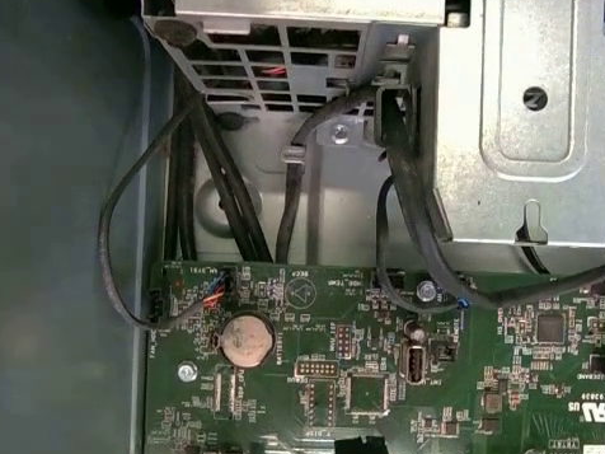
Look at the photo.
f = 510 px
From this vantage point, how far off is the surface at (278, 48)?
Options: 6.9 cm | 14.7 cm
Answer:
14.7 cm
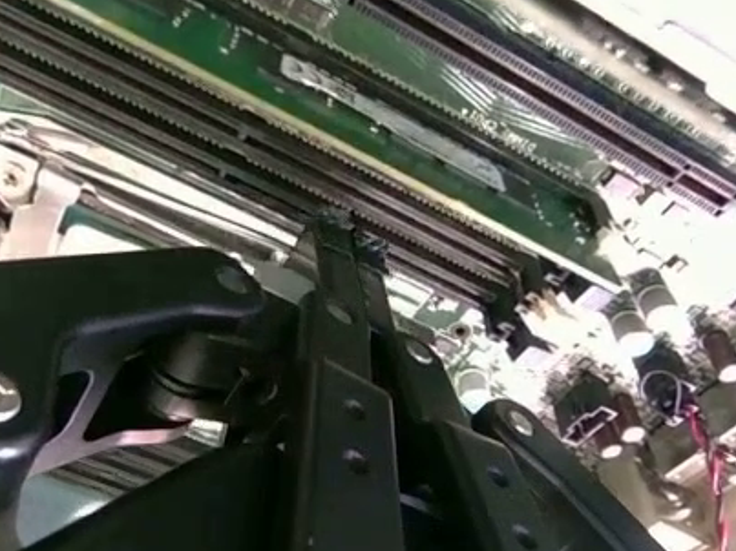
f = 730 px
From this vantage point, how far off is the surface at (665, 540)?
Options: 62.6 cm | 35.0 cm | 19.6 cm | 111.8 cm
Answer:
19.6 cm
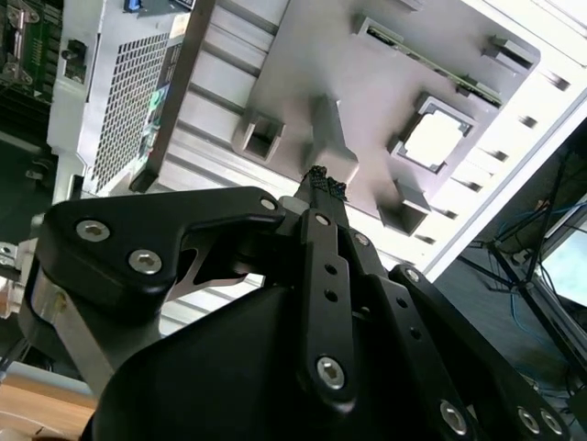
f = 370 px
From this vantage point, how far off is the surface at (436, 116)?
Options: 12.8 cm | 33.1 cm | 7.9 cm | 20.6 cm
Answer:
33.1 cm
